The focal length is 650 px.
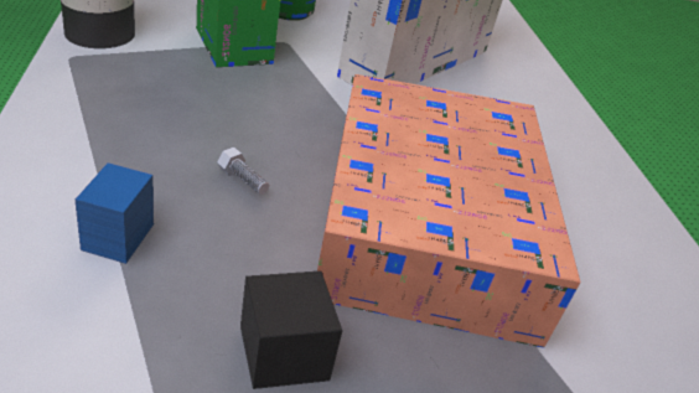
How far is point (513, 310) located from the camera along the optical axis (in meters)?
0.424

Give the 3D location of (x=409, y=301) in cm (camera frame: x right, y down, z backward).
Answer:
(3.8, 6.8, -42.9)

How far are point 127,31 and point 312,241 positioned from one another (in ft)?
1.153

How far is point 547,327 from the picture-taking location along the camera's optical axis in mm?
430

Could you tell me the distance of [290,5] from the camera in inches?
30.50

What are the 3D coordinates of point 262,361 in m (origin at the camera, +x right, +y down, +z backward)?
(-0.048, 0.091, -0.359)

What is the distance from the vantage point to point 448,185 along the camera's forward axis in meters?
0.460

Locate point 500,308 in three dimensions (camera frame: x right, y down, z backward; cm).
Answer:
(9.3, 7.0, -42.4)

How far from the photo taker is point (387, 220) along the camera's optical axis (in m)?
0.419

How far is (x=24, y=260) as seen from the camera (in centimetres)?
41.7

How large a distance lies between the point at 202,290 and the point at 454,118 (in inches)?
9.62

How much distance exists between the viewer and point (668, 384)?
439 millimetres

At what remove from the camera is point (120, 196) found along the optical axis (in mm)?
415

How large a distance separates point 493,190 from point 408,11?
0.236 metres

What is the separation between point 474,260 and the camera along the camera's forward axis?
40.3 cm

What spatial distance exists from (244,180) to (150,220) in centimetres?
8.7

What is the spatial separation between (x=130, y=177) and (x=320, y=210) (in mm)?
152
